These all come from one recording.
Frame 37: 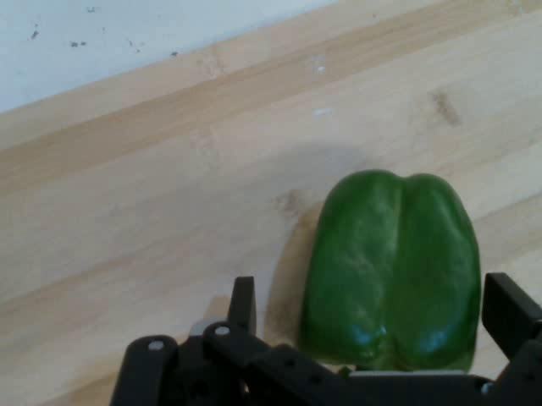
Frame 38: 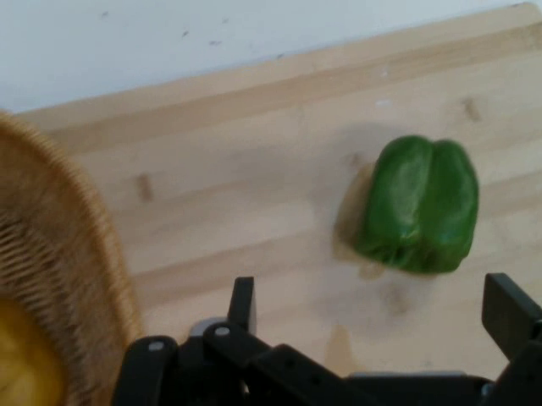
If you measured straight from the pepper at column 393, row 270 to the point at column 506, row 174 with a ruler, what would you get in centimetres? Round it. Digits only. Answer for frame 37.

12

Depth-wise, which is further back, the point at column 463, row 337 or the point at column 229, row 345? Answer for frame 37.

point at column 463, row 337

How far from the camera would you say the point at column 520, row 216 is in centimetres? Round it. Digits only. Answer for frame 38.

37

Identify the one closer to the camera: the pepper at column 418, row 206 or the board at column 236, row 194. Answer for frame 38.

pepper

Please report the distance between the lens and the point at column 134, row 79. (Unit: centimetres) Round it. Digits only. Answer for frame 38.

41

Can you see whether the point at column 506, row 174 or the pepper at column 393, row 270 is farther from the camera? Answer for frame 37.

point at column 506, row 174

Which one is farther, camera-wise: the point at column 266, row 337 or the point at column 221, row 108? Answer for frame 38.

point at column 221, row 108

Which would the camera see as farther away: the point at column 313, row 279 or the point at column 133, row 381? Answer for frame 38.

point at column 313, row 279

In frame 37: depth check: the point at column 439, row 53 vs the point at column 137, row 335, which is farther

point at column 439, row 53

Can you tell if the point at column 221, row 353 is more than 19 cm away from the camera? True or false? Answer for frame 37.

False

